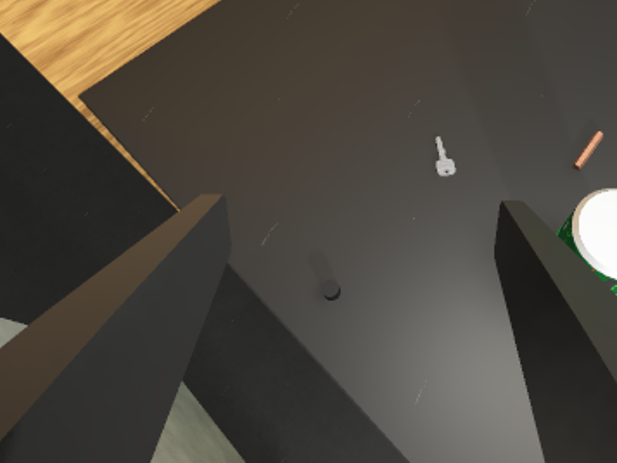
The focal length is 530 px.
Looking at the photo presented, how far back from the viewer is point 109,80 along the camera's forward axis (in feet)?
2.05

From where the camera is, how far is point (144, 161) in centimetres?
58.0

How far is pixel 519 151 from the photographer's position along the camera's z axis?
0.51m

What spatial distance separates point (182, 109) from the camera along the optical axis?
1.957 ft

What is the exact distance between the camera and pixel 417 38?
583 mm

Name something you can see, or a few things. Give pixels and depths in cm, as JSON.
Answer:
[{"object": "key", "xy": [445, 161], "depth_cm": 52.0}, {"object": "cap", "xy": [330, 289], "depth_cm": 48.3}]

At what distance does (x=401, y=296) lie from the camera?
484 mm

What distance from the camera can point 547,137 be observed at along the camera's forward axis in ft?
1.69
